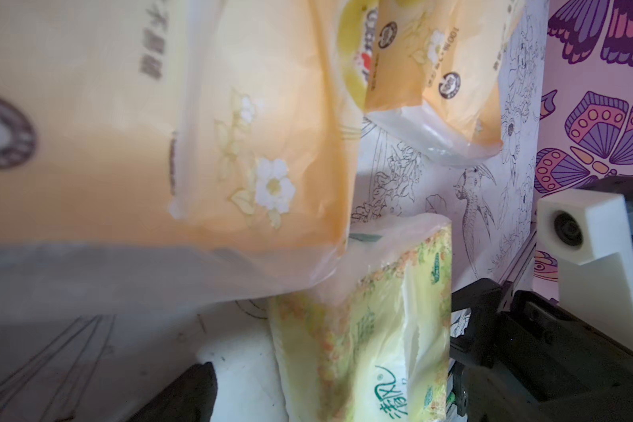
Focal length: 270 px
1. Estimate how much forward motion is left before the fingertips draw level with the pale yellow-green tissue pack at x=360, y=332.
About 0.006 metres.
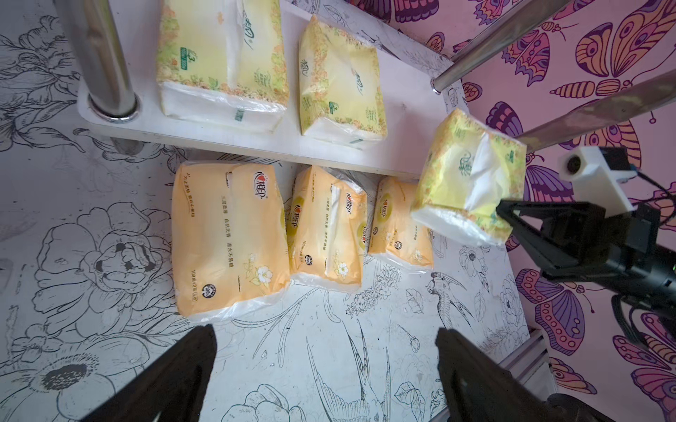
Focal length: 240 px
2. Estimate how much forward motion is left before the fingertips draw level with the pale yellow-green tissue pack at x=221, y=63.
About 0.144 metres.
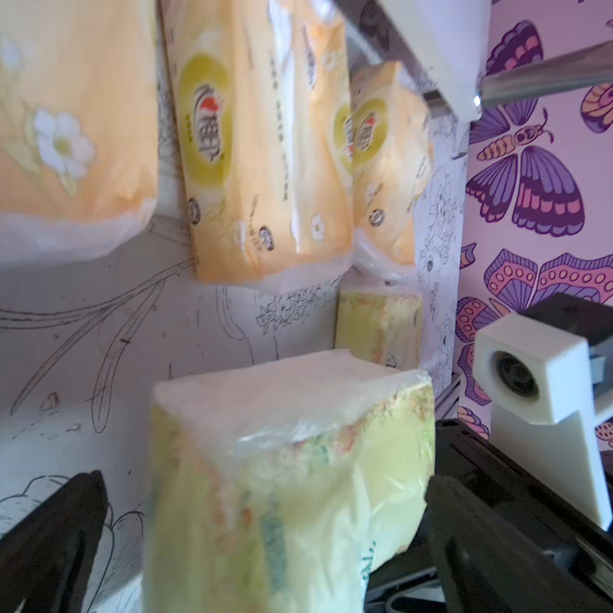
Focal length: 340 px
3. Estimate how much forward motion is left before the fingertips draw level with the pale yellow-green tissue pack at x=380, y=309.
About 0.160 metres.
